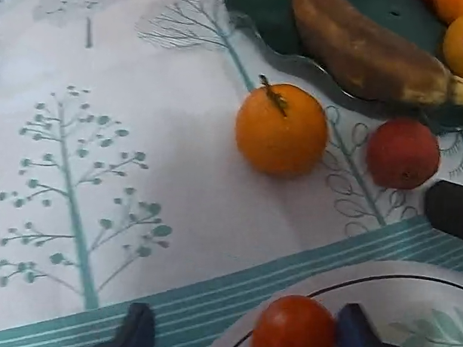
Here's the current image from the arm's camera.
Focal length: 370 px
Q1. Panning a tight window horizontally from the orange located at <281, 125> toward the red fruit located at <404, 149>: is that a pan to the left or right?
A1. Right

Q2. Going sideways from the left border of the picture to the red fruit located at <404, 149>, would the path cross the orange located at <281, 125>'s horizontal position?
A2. Yes

